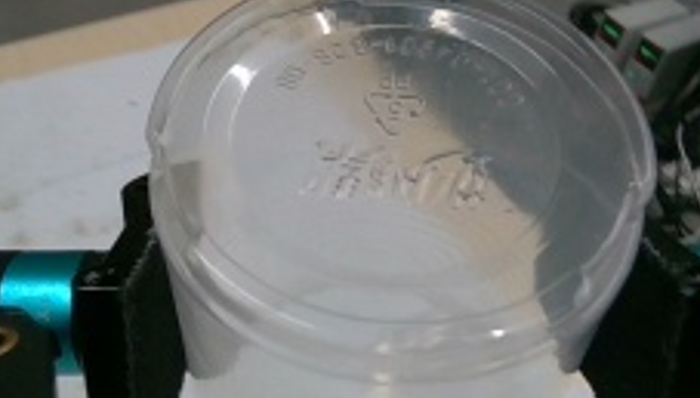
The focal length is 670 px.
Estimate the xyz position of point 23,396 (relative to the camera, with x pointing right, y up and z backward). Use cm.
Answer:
(-3.0, -1.8, -5.9)

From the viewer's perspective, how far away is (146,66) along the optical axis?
56.8 cm

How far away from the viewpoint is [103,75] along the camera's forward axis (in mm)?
555

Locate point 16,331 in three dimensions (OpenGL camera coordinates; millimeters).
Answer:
(-35, -14, -68)

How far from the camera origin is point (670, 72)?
1593mm

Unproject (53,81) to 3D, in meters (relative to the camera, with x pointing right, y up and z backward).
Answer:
(-0.251, 0.099, -0.546)

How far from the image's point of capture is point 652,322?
8.5 centimetres

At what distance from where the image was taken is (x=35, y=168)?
476 millimetres

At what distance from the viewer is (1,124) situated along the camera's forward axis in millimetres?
504

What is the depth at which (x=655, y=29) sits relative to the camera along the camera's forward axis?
5.273 ft

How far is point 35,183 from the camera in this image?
18.36 inches

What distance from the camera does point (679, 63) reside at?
158.3 cm
